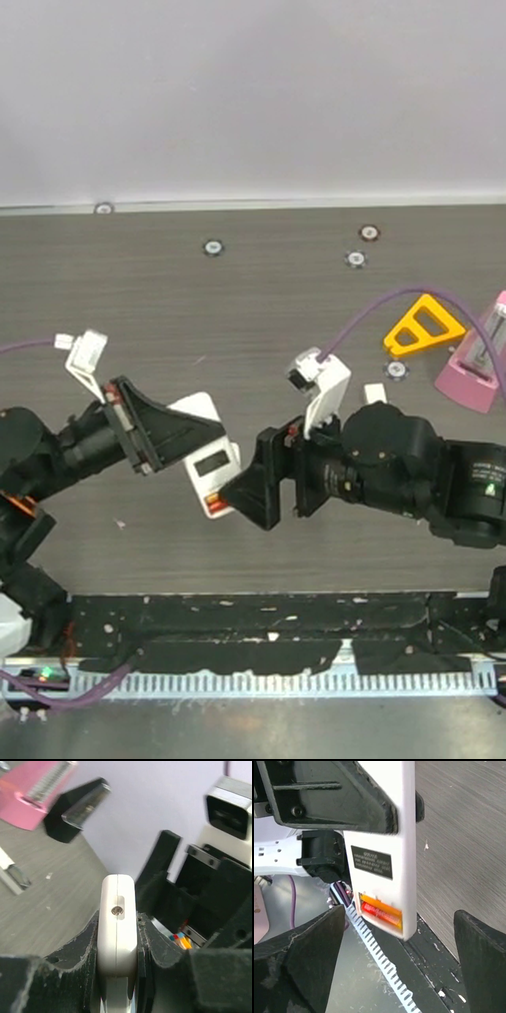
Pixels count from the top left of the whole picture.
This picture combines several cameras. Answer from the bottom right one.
- Please estimate how far the remote seen at (386, 840) lies ahead of the gripper tips along its pointing axis. Give it in millimeters. No need to be exact. Don't use digits.
- twenty-two millimetres
- Tell me the sideways offset of the remote seen at (386, 840) relative to the end effector. Give it in millimeters. No need to be exact. Don't use digits.
- left six millimetres
